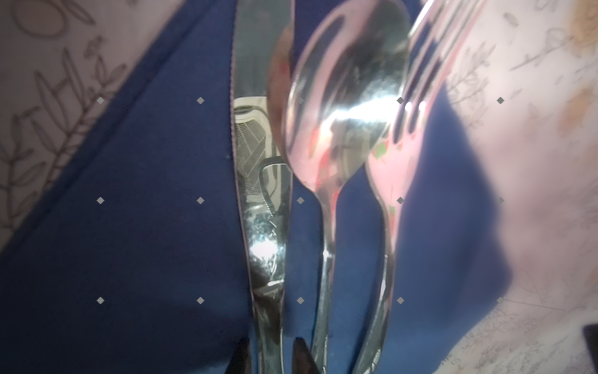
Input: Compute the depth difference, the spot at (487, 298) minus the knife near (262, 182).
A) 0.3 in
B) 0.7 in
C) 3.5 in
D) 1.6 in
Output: C
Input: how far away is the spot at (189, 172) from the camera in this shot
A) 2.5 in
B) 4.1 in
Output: A
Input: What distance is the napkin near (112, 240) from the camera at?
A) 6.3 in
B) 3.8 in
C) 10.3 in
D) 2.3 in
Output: D
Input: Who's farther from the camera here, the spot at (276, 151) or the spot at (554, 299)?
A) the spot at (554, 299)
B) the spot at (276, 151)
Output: A
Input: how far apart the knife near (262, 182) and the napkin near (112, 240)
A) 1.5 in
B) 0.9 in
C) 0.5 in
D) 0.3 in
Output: A
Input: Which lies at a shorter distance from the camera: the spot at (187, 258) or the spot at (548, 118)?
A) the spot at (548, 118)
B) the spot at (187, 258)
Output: B
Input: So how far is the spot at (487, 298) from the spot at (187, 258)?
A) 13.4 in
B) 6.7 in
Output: B
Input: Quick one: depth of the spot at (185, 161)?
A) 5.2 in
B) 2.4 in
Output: B
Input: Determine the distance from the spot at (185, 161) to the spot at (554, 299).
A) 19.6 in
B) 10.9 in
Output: B
